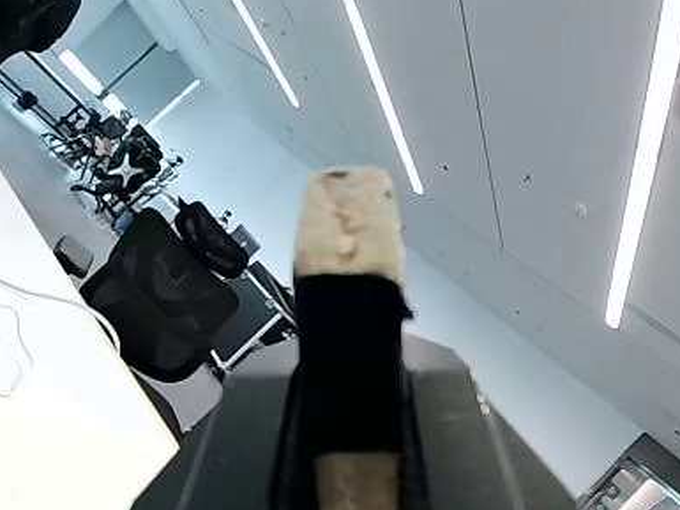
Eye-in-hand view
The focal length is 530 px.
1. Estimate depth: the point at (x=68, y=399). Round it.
66 cm or so.
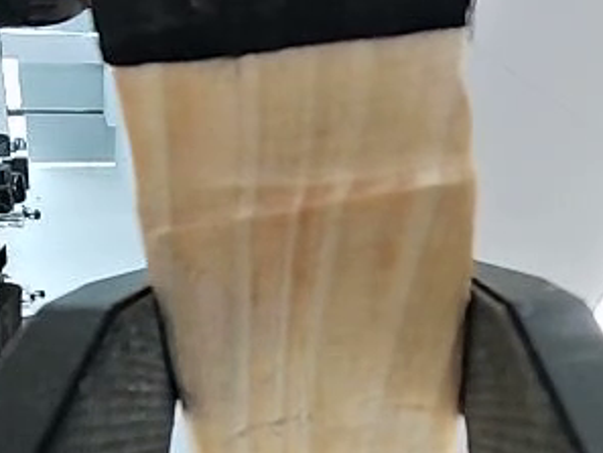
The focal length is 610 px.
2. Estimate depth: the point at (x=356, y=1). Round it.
7 cm or so.
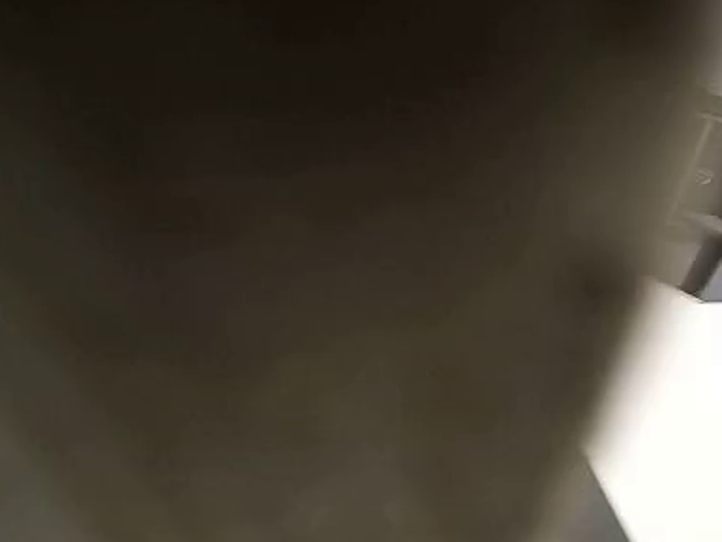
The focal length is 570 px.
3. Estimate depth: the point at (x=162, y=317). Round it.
6 cm or so.
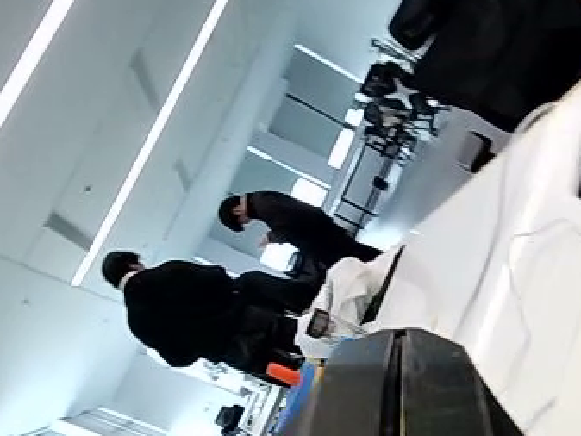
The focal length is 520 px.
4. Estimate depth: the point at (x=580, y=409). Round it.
37 cm or so.
